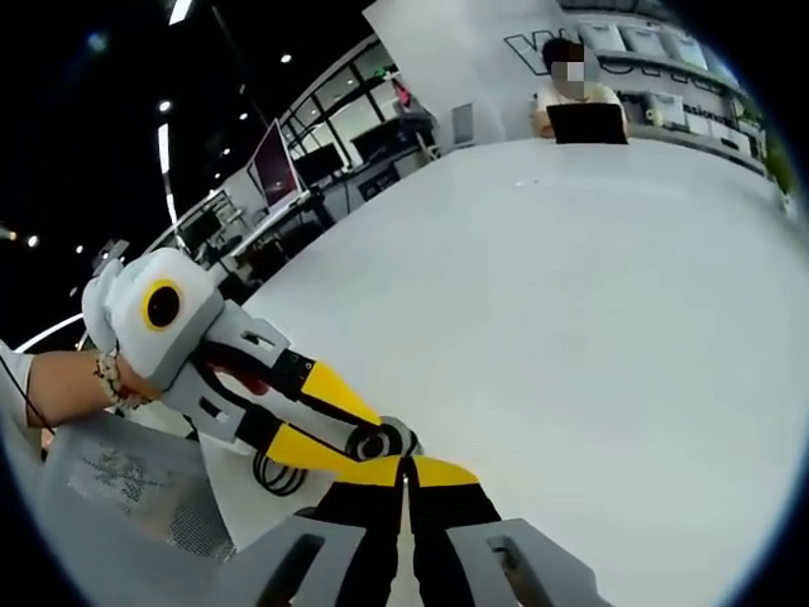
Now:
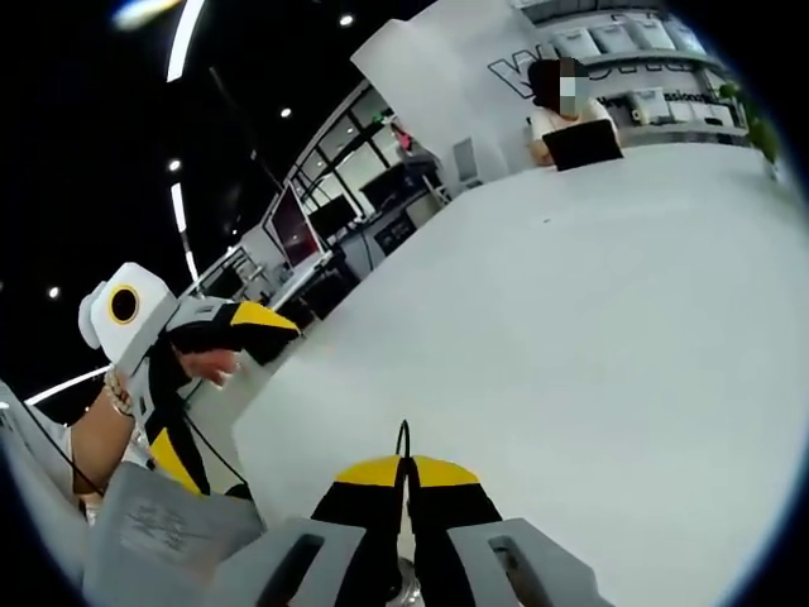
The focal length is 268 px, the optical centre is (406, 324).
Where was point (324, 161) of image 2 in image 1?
[318, 109]
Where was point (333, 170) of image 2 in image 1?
[326, 119]
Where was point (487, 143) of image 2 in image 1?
[488, 110]
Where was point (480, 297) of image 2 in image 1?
[458, 245]
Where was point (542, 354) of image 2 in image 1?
[518, 307]
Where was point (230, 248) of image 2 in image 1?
[212, 191]
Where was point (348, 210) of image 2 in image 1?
[335, 159]
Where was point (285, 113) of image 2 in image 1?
[285, 59]
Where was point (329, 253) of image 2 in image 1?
[306, 193]
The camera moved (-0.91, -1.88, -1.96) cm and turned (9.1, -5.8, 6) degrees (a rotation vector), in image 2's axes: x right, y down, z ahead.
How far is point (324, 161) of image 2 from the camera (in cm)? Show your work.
Match in image 1: (318, 109)
Lens distortion: too large to triangulate
Estimated depth ≈ 360.5 cm
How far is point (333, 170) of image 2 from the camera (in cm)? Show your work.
Match in image 1: (326, 119)
Lens distortion: too large to triangulate
Estimated depth ≈ 365.0 cm
